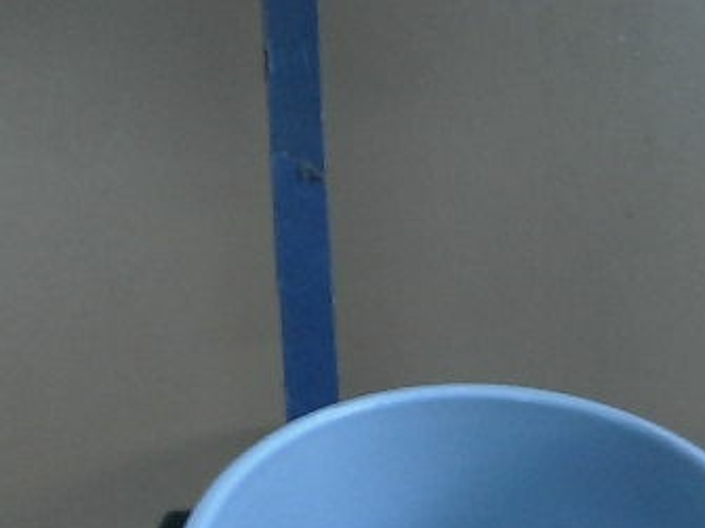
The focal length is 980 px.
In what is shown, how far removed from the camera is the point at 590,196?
0.625 ft

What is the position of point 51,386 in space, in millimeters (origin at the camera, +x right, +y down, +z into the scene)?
(-54, 22, 180)

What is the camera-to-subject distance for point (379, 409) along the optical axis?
0.166 metres

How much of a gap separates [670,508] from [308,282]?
0.243 feet

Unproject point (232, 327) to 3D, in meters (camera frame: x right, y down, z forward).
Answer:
(-0.022, 0.012, 0.183)

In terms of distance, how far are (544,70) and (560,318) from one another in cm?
4.9

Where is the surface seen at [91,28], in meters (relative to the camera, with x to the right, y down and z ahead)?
(-0.047, -0.043, 0.176)

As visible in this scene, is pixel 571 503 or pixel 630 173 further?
pixel 630 173

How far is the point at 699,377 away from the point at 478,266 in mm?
51

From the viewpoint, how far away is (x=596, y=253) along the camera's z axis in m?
0.192

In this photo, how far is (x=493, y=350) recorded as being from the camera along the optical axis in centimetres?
19.0

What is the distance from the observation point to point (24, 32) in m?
0.175

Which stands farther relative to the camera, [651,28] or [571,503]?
[651,28]

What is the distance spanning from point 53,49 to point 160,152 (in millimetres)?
26

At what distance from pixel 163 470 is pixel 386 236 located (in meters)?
0.059

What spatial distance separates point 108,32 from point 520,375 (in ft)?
0.332

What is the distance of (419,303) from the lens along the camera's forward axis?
0.188 metres

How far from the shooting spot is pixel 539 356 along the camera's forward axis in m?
0.191

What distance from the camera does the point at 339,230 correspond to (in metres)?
0.185

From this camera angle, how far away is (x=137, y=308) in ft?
0.594

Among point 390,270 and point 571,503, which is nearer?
point 571,503
